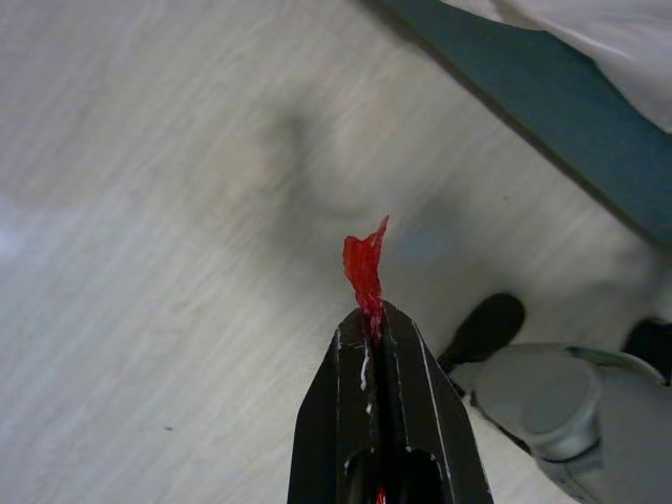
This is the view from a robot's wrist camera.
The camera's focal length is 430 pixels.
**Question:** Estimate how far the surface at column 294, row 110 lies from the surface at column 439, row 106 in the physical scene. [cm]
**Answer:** 20.9

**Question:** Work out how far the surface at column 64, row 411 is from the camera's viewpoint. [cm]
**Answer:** 70.1

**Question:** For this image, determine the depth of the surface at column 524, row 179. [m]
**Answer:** 0.595

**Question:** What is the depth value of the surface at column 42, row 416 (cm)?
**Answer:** 70.7

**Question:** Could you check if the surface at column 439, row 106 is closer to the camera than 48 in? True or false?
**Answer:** True

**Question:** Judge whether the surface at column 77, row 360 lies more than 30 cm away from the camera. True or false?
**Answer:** True

